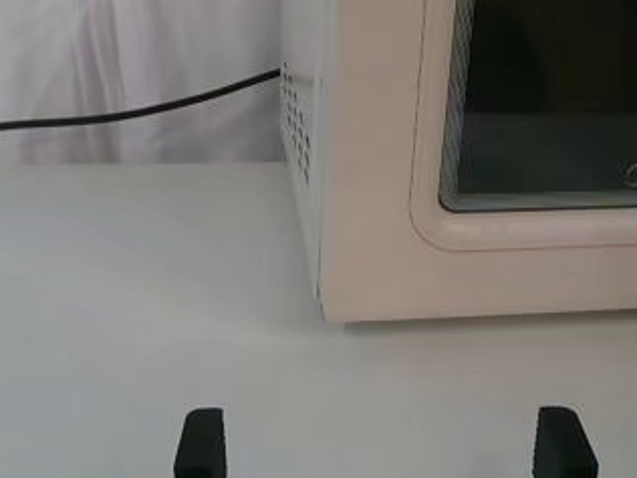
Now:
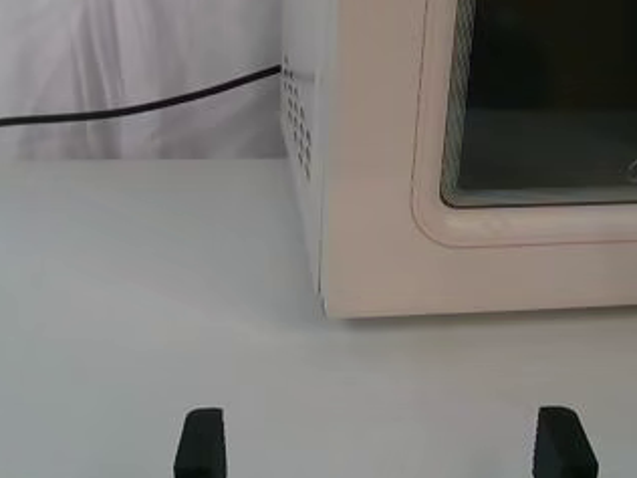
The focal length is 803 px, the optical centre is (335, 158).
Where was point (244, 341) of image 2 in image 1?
[244, 345]
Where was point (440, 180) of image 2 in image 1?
[438, 184]
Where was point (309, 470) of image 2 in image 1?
[309, 474]
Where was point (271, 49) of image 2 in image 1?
[269, 53]
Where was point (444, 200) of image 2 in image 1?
[443, 204]
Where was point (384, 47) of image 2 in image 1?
[382, 52]
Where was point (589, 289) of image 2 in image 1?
[588, 293]
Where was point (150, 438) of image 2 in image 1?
[150, 442]
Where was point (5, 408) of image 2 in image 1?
[5, 412]
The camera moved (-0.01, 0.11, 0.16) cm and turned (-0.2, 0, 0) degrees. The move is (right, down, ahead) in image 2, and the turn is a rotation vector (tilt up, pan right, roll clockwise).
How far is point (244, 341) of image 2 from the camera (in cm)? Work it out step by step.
In image 1: (244, 345)
Lens distortion: small
Without the rotation = (244, 345) rotated by (0.2, 0, 0) degrees = (244, 342)
Parallax in y = 342 − 341 = 1 px, too small to triangulate
Depth by eye ≈ 41.4 cm
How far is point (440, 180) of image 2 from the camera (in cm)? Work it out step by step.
In image 1: (438, 184)
Lens distortion: small
Without the rotation = (438, 184) rotated by (0.2, 0, 0) degrees = (438, 181)
Parallax in x = 438 − 440 = -2 px, too small to triangulate
Depth by eye ≈ 37.9 cm
